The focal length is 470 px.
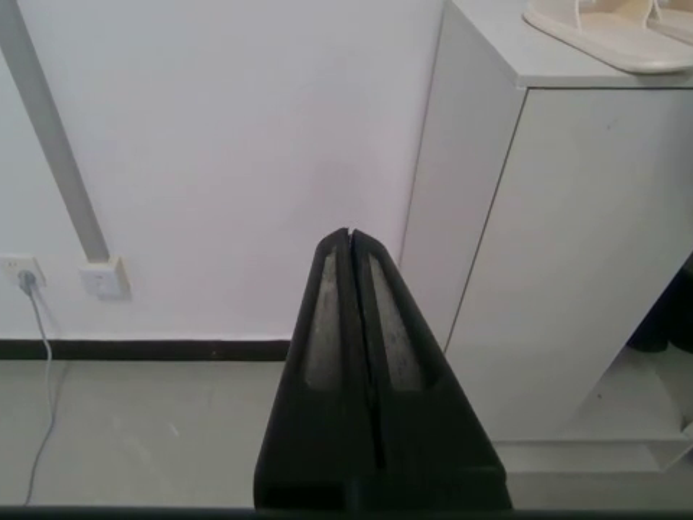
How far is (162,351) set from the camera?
3.359 ft

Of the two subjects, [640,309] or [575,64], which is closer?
[575,64]

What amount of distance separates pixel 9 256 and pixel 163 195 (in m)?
0.343

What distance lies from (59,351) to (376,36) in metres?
0.926

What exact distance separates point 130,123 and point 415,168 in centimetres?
46.7

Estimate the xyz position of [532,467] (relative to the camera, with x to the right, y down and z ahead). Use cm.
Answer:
(38.9, 43.9, 100.6)

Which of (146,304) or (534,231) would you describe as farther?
(146,304)

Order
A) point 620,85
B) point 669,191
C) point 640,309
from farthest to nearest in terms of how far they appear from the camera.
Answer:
1. point 640,309
2. point 669,191
3. point 620,85

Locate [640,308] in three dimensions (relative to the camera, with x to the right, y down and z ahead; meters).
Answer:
(0.388, 0.065, 0.645)

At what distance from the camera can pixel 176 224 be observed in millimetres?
830

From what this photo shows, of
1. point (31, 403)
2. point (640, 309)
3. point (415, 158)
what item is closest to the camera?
point (640, 309)

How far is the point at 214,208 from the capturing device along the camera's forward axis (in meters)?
0.817

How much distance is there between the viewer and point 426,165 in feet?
2.411

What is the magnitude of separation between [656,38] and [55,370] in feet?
3.905

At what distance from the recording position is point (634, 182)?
510mm

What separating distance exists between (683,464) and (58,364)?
4.622 ft

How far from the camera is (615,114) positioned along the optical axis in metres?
0.455

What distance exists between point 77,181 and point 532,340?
756 millimetres

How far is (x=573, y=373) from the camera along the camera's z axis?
2.455 feet

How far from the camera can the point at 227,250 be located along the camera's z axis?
2.883ft

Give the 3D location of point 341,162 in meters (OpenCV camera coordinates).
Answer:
(-0.012, -0.162, 0.787)

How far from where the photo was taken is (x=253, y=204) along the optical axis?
82.1 centimetres

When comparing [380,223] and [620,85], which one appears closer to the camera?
[620,85]
